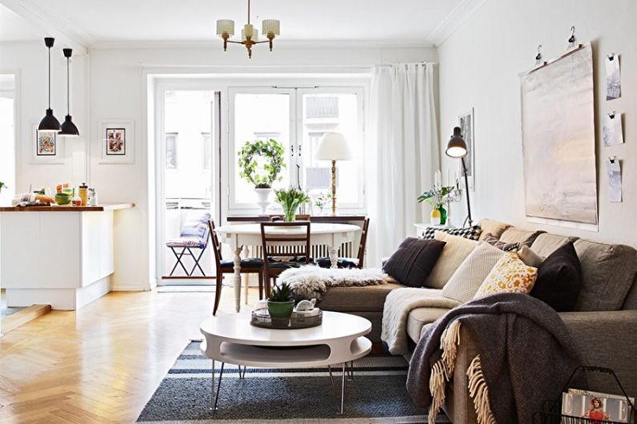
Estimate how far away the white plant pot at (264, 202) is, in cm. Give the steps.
Edge pixels: (263, 187), (263, 214)
Actual size ≈ 28.9 cm
Size in pixels = 214 - 187 = 27 px
Focal length ≈ 650 px
Distance = focal length * actual size / size in pixels = 650 * 28.9 / 27 = 695.7 cm
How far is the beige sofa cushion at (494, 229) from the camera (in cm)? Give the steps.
Edge pixels: (480, 227), (511, 226)
Actual size ≈ 21.5 cm
Size in pixels = sqrt((511 - 480)^2 + (227 - 226)^2) = 31 px
Distance = focal length * actual size / size in pixels = 650 * 21.5 / 31 = 450.8 cm
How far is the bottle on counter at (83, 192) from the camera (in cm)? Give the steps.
Edge pixels: (83, 182), (83, 206)
Actual size ≈ 22.8 cm
Size in pixels = 206 - 182 = 24 px
Distance = focal length * actual size / size in pixels = 650 * 22.8 / 24 = 617.5 cm
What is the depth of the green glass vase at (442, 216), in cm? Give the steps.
Edge pixels: (441, 205), (443, 225)
Actual size ≈ 18.4 cm
Size in pixels = sqrt((443 - 441)^2 + (225 - 205)^2) = 20 px
Distance = focal length * actual size / size in pixels = 650 * 18.4 / 20 = 598.0 cm
